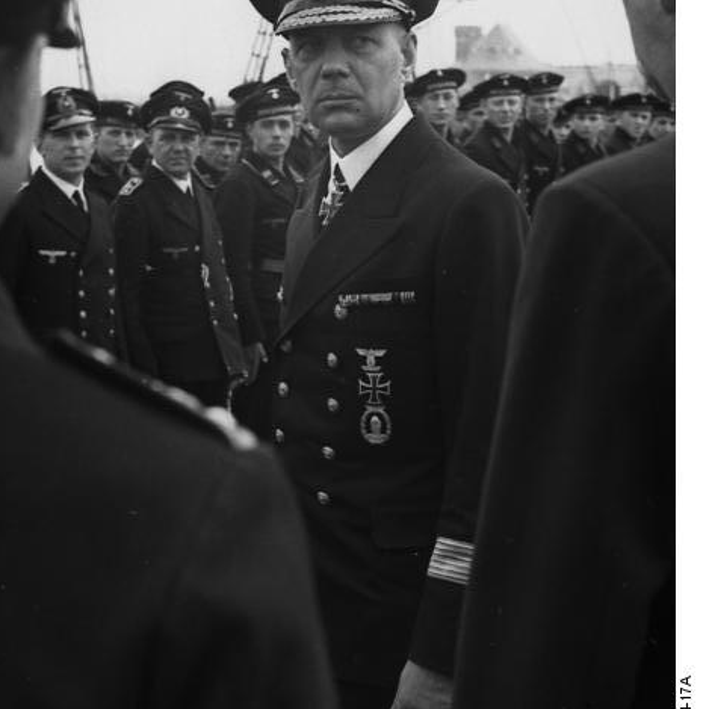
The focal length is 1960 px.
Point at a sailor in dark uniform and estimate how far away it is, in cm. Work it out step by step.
Position in the image: (257, 238)
Opposite edges: (251, 425), (266, 86)
Size in pixels = sqrt((266 - 251)^2 + (425 - 86)^2) = 339 px
Real size: about 85.6 cm
Distance = focal length * real size / size in pixels = 1960 * 85.6 / 339 = 494.9 cm
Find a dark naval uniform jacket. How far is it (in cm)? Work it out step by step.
Position in the image: (395, 390)
Opposite edges: (377, 681), (413, 123)
Size in pixels = sqrt((413 - 377)^2 + (681 - 123)^2) = 559 px
Real size: about 66.2 cm
Distance = focal length * real size / size in pixels = 1960 * 66.2 / 559 = 232.1 cm
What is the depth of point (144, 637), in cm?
157.1
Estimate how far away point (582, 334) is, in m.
1.767
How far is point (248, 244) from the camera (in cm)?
491.2
